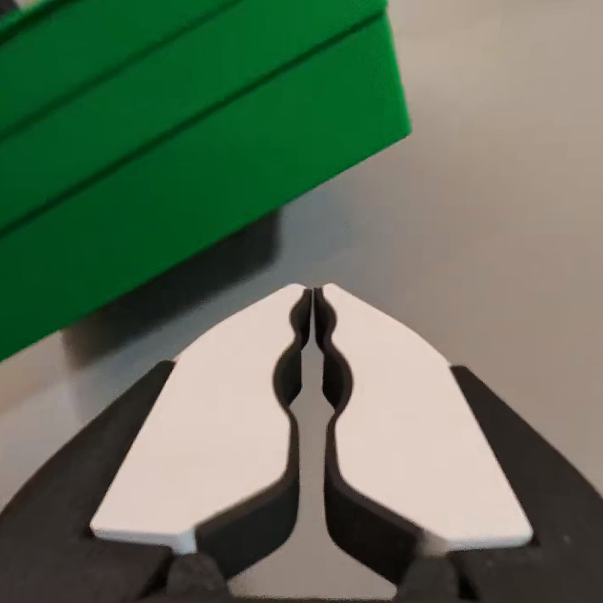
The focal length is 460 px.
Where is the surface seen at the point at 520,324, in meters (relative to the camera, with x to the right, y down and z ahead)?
(0.110, 0.012, 0.229)

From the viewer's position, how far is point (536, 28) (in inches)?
13.27

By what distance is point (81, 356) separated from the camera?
0.323 meters

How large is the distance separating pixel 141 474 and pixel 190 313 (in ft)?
0.794

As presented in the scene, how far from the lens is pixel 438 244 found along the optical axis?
0.271 metres

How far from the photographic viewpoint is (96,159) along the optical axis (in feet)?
0.579

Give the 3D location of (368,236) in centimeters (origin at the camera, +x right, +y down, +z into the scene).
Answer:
(4.3, -4.0, 29.2)

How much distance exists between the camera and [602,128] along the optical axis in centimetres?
27.2

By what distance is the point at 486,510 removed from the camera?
0.067m

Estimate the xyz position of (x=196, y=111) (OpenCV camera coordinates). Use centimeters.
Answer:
(-3.9, -7.0, 17.7)

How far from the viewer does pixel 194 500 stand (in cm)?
6.8

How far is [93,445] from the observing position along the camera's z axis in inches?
3.06

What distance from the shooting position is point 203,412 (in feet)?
0.277

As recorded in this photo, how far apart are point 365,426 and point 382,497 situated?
0.048ft
